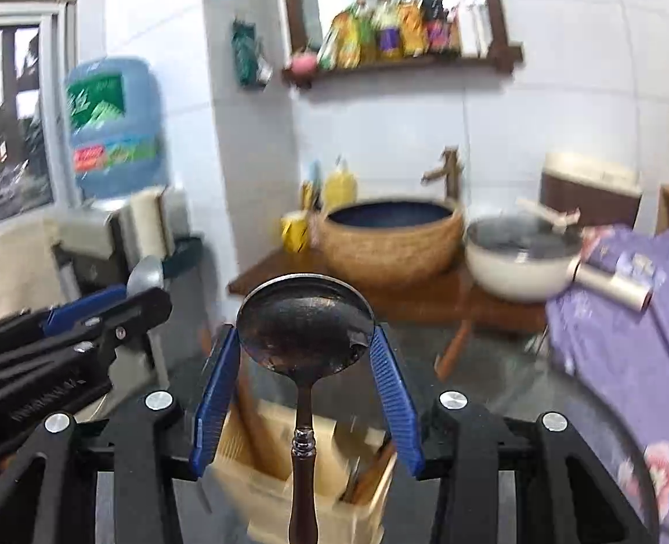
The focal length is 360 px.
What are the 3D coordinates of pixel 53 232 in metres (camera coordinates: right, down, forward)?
(-0.867, -0.103, 0.853)

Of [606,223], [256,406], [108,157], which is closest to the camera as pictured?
[256,406]

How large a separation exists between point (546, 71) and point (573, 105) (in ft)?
0.43

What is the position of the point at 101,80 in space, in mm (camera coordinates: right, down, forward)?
(-589, -481, 671)

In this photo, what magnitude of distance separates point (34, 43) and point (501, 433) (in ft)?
4.63

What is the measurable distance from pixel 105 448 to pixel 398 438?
0.235 feet

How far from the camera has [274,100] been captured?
1.06 meters

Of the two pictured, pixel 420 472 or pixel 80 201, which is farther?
pixel 80 201

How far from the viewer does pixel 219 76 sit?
81.7cm

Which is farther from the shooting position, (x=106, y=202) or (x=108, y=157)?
(x=106, y=202)

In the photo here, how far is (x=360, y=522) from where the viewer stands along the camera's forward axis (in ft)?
0.66

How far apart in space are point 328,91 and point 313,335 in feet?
3.78

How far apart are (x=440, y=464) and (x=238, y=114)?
1.02 metres

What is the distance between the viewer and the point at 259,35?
0.94 metres

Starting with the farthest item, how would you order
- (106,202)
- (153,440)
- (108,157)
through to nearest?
(106,202) > (108,157) > (153,440)

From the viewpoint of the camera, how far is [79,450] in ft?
0.20

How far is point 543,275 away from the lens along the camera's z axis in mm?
626

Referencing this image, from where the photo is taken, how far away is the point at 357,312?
4.88 inches

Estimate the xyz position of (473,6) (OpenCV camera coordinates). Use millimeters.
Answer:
(419, -737, 752)

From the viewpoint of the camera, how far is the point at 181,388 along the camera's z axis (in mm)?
85

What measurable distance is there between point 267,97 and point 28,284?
970 mm

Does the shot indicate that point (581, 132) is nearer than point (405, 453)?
No

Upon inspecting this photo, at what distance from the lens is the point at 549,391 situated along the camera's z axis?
0.46 meters
